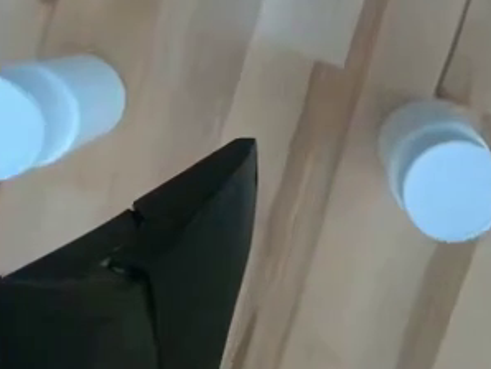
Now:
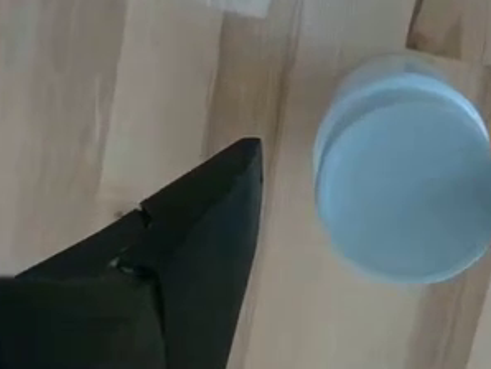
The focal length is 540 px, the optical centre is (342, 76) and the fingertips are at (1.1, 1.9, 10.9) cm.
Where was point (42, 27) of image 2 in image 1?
[184, 58]
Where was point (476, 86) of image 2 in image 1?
[479, 125]
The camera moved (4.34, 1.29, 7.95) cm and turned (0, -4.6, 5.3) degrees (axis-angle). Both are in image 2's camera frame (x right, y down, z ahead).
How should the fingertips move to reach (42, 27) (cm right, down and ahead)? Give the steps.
In image 1: (184, 58)
Lens distortion: small
Corrected for the turn = (184, 58) rotated by (0, 4.6, -5.3) degrees = (229, 71)
Shift in x = 229 − 42 = 187 px
Pixels from centre = 229 − 342 = -113 px
Depth = (focal length × move right − pixels from centre × move ahead) ÷ shift = (540 × 4.34 − (-113) × 7.95) ÷ 187 = (2343.6 − (-898.35)) ÷ 187 = 3241.95 ÷ 187 = 17.3 cm
Right of the camera = (x − centre x) × depth ÷ focal length = (42 − 342) × 17.3 ÷ 540 = -9.6 cm
Down from the camera = (y − centre y) × depth ÷ focal length = (27 − 76) × 17.3 ÷ 540 = -1.6 cm
Offset = (right, down, depth) − fingertips = (-9.6, -1.6, 17.3) − (1.1, 1.9, 10.9) = (-10.7, -3.5, 6.4) cm
If I closed now, would that point be between the fingertips? no
